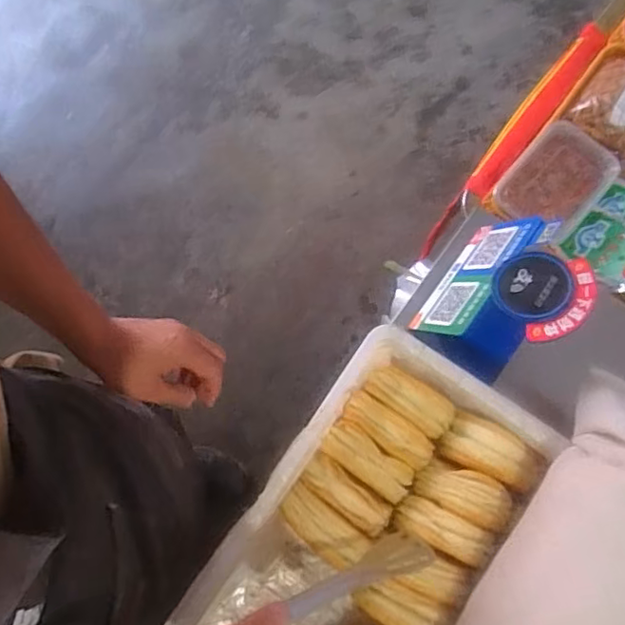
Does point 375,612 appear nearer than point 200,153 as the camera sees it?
Yes

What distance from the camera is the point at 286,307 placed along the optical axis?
1.536m

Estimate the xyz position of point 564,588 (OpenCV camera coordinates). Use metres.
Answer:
(0.193, 0.209, 0.458)

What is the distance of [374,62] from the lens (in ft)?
5.544

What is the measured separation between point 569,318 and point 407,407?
177 mm

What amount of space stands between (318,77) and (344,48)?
13.3 centimetres

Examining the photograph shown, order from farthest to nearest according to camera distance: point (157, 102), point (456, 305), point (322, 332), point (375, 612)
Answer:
point (157, 102), point (322, 332), point (456, 305), point (375, 612)

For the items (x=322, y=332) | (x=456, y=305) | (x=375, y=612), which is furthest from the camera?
(x=322, y=332)

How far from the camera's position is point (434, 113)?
165.2 cm

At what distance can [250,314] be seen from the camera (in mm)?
1547

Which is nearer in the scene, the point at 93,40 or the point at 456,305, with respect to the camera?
the point at 456,305

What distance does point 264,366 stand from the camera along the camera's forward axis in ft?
4.953

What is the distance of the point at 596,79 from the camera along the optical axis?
820 mm

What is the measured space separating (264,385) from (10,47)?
1.239m

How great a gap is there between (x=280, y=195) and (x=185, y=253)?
31.1cm

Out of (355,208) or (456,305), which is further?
(355,208)

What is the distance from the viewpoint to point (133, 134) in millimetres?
1670

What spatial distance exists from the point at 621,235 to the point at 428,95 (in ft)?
3.368

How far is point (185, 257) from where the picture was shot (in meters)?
1.605

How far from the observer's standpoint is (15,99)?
1.640 m

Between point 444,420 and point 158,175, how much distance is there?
51.22 inches

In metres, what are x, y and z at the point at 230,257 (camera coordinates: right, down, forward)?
(-0.227, -0.155, 1.592)

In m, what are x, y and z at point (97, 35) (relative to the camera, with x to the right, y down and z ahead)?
(-0.693, -0.894, 1.803)
